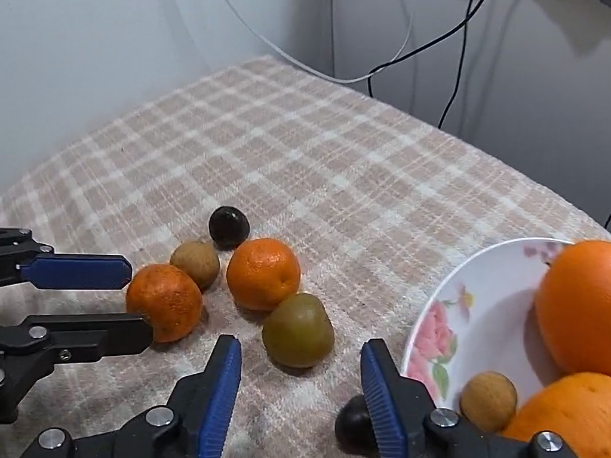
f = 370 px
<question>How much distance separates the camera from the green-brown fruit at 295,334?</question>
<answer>It's about 159 mm away.</answer>
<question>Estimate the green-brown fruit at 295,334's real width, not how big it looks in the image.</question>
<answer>Somewhere near 32 mm.</answer>
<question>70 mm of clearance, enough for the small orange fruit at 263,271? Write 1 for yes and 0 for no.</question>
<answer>1</answer>
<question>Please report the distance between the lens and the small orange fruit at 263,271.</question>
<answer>I'd say 174 mm.</answer>
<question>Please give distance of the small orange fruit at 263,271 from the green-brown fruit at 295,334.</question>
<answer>Best guess: 35 mm.</answer>
